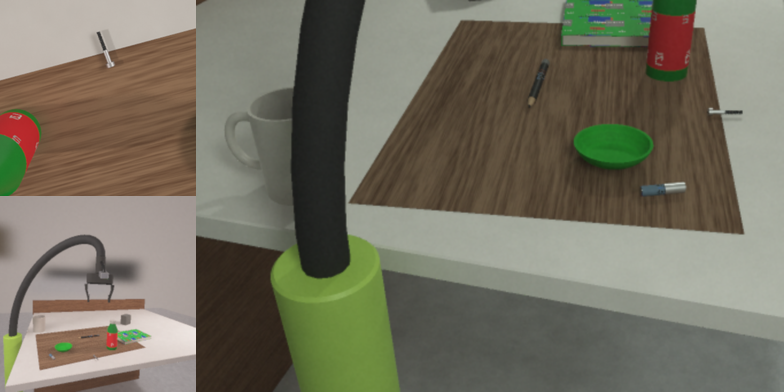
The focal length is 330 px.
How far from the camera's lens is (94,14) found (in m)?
0.345

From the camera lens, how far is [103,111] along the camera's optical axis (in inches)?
14.40

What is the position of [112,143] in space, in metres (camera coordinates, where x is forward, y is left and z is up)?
(0.374, -0.016, -0.052)

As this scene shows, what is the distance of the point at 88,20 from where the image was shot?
0.346 m

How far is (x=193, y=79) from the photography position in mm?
361

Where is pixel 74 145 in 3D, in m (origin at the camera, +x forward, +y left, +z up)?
(0.373, 0.027, -0.054)

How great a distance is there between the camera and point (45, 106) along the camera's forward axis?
36.3cm

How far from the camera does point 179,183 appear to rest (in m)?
0.385

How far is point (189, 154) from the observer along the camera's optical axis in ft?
1.240

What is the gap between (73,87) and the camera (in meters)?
0.360

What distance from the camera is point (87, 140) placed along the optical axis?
372 mm

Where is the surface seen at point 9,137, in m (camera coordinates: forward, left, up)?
(0.279, 0.074, -0.033)
